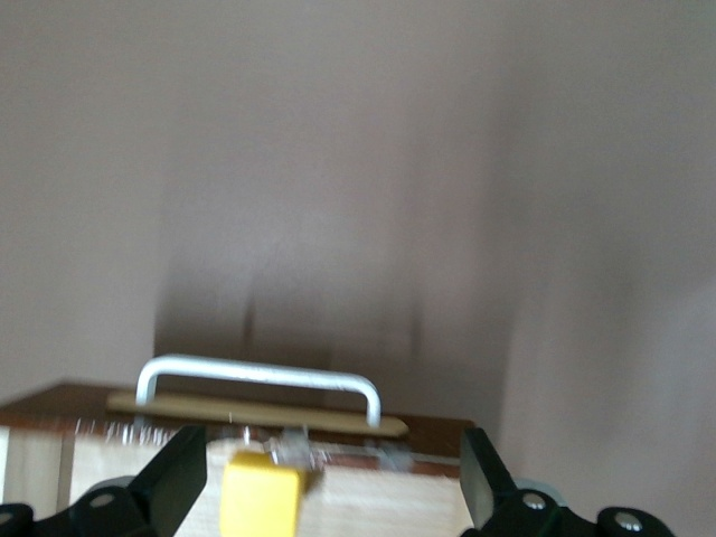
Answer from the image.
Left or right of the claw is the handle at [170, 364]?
left
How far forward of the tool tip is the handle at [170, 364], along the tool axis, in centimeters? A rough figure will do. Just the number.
14
